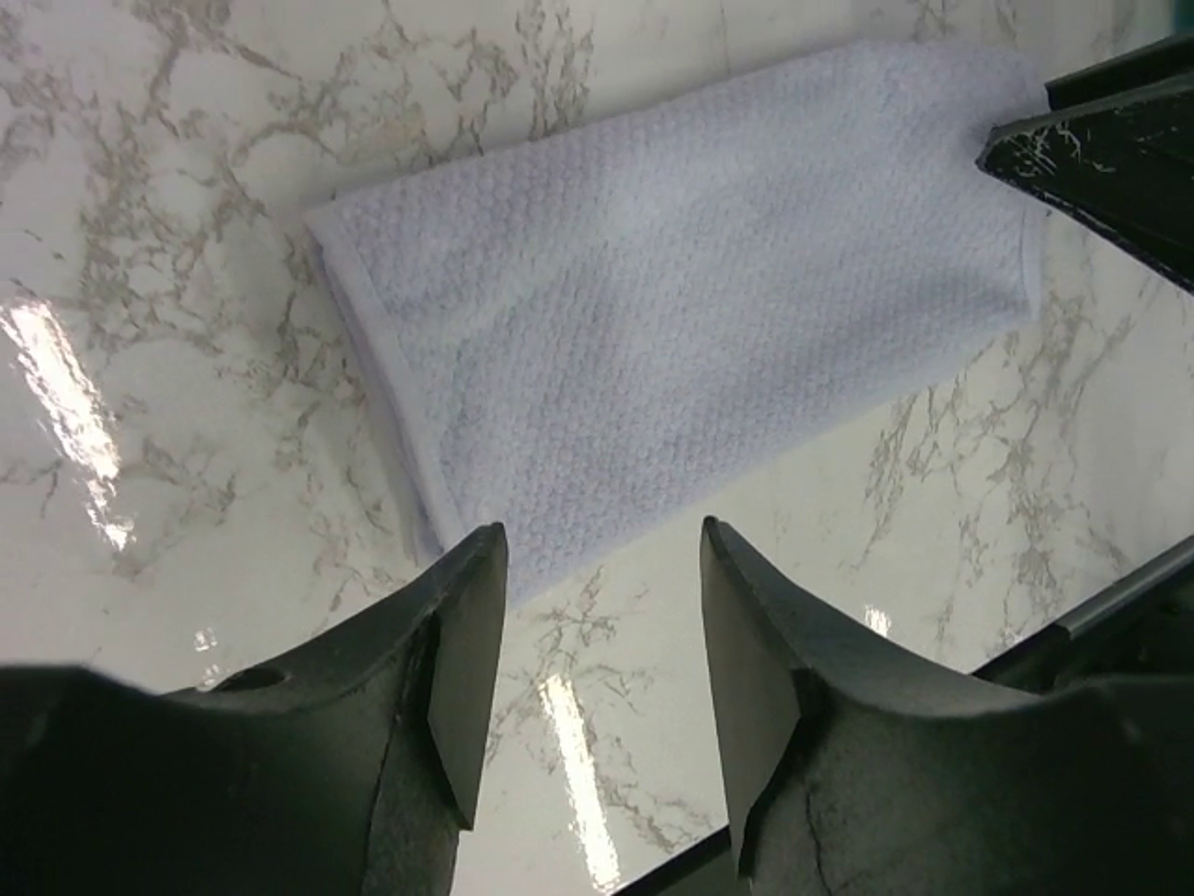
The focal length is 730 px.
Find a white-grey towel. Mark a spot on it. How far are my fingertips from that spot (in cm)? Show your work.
Where the fingertips would meet: pixel (599, 542), depth ≈ 14.9 cm
White-grey towel: pixel (603, 316), depth ≈ 21.6 cm
Ahead = object depth - fingertip depth = 21.6 - 14.9 = 6.7 cm
Right of the fingertips ≈ 0.0 cm
Down from the fingertips ≈ -5.8 cm
Distance = √(ahead² + right² + down²) = √(6.7² + 0.0² + (-5.8)²) = 8.9 cm
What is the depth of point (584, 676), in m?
0.268
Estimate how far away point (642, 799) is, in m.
0.299
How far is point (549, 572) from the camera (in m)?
0.226
